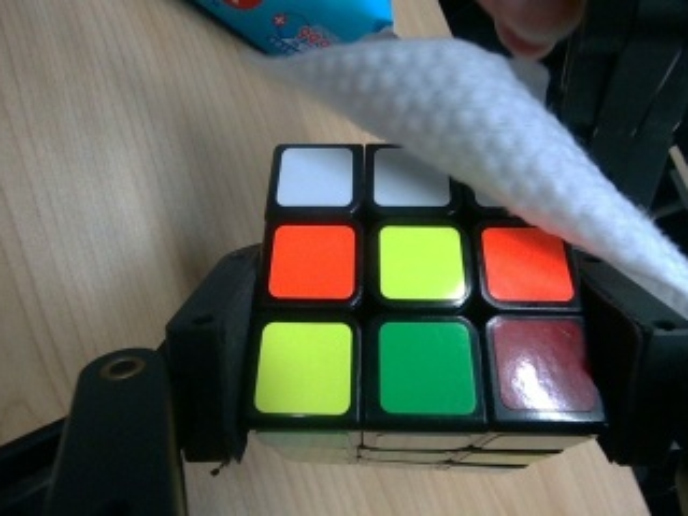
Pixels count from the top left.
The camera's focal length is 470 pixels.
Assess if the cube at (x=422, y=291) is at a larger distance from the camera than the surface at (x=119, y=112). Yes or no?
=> no
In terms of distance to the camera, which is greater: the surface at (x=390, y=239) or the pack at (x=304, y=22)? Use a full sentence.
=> Measured from the camera, the farther of the surface at (x=390, y=239) and the pack at (x=304, y=22) is the pack at (x=304, y=22).
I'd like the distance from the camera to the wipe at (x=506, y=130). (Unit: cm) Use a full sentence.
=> Seen from the camera, the wipe at (x=506, y=130) lies at a depth of 9.1 centimetres.
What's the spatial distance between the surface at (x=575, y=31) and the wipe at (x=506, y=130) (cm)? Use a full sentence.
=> The distance from the surface at (x=575, y=31) to the wipe at (x=506, y=130) is 2.2 centimetres.
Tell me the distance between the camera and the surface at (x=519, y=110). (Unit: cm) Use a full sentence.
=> Along the camera's viewing axis, the surface at (x=519, y=110) is 9.2 centimetres out.
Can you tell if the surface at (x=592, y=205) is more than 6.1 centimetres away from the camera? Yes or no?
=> yes
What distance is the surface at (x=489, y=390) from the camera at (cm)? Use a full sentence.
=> The estimated depth of the surface at (x=489, y=390) from the camera is 7.5 centimetres.
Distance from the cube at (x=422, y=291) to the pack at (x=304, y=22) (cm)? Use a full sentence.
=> Measured in 3D, the distance from the pack at (x=304, y=22) to the cube at (x=422, y=291) is 19.6 centimetres.
